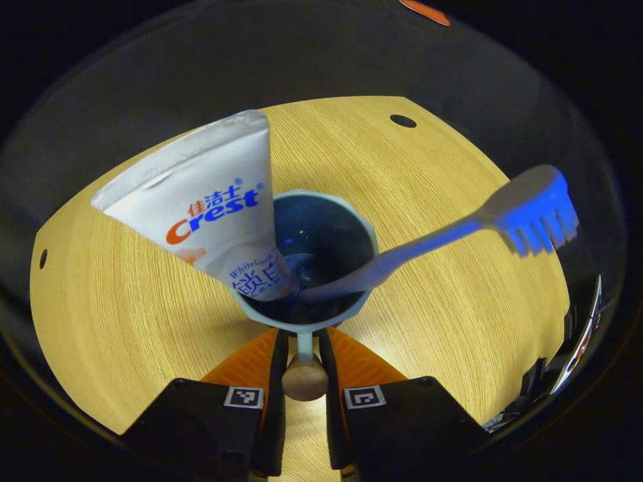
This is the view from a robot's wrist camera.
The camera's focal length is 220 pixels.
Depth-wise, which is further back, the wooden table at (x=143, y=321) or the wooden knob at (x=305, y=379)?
The wooden table.

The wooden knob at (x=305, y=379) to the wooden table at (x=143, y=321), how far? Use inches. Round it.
About 10 in.

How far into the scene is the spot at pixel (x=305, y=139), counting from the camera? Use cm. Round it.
About 32 cm.

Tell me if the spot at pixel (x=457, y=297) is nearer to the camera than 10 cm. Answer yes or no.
No.

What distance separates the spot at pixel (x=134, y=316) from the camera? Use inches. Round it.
About 7 in.

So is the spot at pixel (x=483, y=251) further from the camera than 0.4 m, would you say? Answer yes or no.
No.

